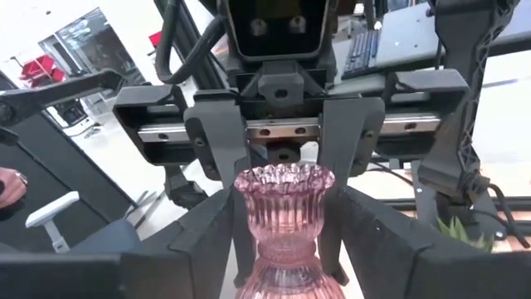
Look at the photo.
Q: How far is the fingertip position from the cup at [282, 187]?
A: 0.019 m
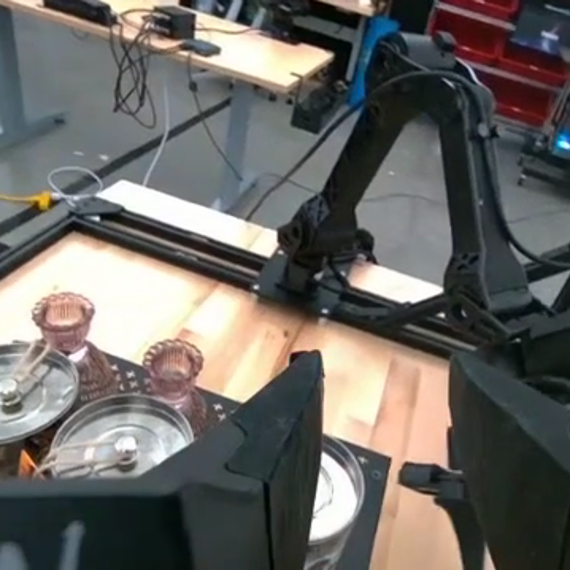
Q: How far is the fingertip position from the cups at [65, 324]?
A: 0.299 m
